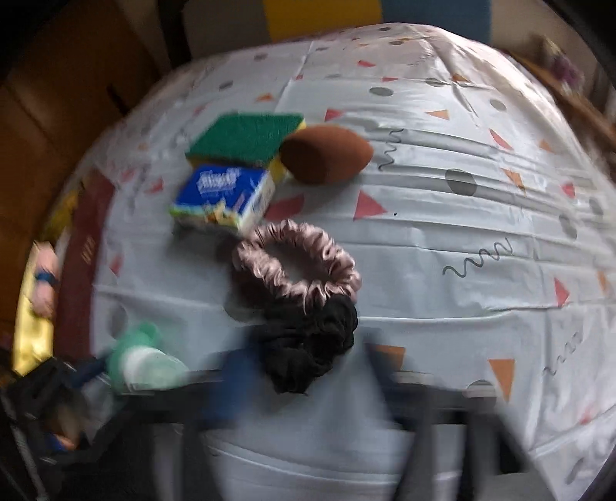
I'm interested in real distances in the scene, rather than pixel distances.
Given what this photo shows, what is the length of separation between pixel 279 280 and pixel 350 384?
0.073 meters

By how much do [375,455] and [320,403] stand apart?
48 millimetres

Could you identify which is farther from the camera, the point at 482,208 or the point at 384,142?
the point at 384,142

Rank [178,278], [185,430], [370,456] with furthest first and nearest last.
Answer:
[178,278] → [370,456] → [185,430]

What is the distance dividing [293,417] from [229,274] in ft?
0.343

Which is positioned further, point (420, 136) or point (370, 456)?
point (420, 136)

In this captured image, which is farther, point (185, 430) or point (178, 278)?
point (178, 278)

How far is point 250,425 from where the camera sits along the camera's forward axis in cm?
11.9

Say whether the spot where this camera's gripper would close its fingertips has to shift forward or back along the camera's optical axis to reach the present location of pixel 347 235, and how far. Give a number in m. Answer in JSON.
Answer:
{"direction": "forward", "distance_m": 0.030}

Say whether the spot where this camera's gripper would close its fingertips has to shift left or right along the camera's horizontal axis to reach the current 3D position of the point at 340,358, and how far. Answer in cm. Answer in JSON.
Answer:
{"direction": "right", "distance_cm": 1.9}

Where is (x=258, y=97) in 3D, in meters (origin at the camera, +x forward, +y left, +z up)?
(0.265, 0.068, 0.242)

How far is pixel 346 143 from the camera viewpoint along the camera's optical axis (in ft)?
0.484

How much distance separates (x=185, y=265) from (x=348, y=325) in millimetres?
137

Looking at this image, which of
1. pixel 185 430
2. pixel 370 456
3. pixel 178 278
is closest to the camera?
pixel 185 430

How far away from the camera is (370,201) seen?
0.166 meters

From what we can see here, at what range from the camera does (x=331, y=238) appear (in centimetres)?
14.5

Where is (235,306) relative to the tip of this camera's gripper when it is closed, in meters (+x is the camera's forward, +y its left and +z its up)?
(0.023, 0.048, 0.011)

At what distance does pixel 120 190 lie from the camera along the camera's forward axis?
0.249 meters

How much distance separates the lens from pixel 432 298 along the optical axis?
0.434ft

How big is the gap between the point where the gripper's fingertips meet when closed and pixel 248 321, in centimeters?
4.2

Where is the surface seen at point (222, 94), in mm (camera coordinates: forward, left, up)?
(305, 144, 300)

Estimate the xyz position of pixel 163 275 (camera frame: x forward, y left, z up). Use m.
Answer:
(0.172, 0.119, -0.005)

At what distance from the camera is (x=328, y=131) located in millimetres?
147

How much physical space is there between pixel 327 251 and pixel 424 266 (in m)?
0.065

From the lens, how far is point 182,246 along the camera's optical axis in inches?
7.09

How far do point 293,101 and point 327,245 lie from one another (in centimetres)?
22.0

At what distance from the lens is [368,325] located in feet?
0.440
